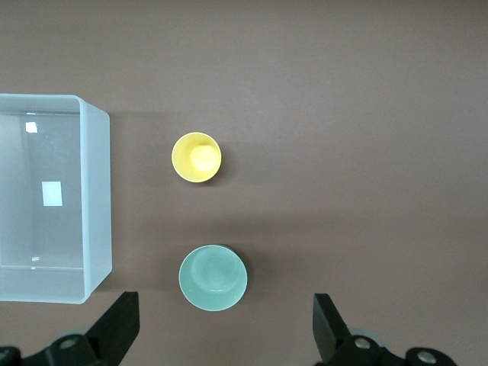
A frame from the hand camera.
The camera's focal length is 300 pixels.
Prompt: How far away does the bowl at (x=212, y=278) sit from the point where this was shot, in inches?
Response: Approximately 22.1 inches.

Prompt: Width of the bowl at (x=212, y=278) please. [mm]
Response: Looks like 124 millimetres.

